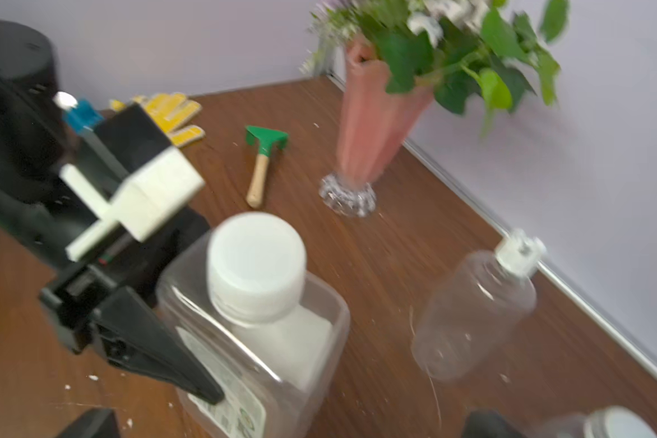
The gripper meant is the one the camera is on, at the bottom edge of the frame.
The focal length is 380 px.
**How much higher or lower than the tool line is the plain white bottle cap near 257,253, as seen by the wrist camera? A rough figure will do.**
That's 12 mm up, gripper frame.

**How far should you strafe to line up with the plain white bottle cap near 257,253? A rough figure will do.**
Roughly 7 mm to the left for the plain white bottle cap near 257,253.

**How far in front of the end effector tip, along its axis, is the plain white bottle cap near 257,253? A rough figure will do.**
Around 59 mm forward.

